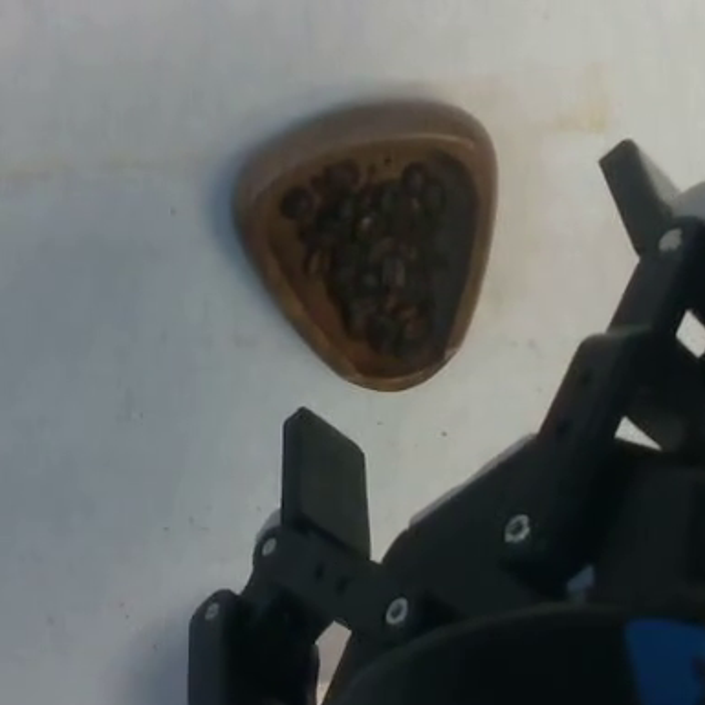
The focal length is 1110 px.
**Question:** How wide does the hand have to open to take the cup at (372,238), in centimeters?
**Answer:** About 7.2 cm.

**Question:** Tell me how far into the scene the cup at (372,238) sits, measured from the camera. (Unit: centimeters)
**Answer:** About 33.8 cm.

